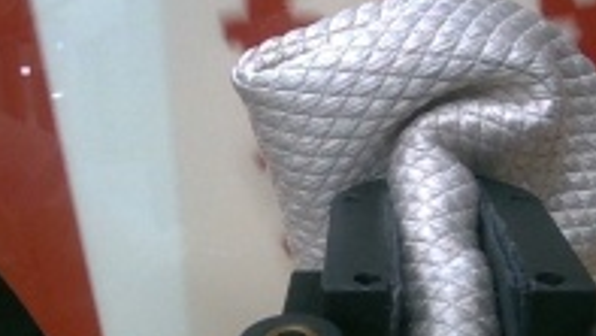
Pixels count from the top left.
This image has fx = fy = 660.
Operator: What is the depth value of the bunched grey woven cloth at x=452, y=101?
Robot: About 0.095 meters.
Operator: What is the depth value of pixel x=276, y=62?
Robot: About 0.095 meters.
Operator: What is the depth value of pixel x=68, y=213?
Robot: About 0.137 meters.
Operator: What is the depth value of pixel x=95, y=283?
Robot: About 0.141 meters.
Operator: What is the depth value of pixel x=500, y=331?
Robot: About 0.083 meters.
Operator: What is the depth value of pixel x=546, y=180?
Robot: About 0.103 meters.
